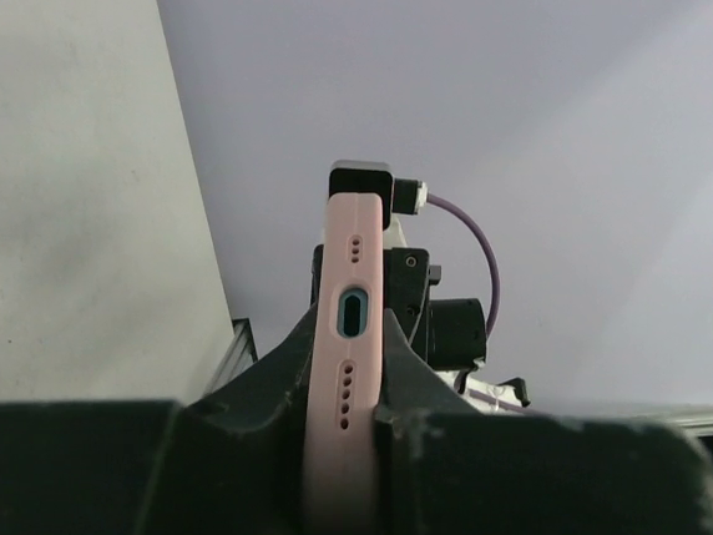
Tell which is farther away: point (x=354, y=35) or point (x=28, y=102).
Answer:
Point (x=354, y=35).
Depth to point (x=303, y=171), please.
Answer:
31.6 inches.
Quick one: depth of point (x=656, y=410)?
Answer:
37.8 inches.
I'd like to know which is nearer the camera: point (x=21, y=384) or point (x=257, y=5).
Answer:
Point (x=21, y=384).
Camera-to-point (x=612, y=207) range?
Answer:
32.5 inches.
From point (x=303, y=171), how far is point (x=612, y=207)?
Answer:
20.9 inches.
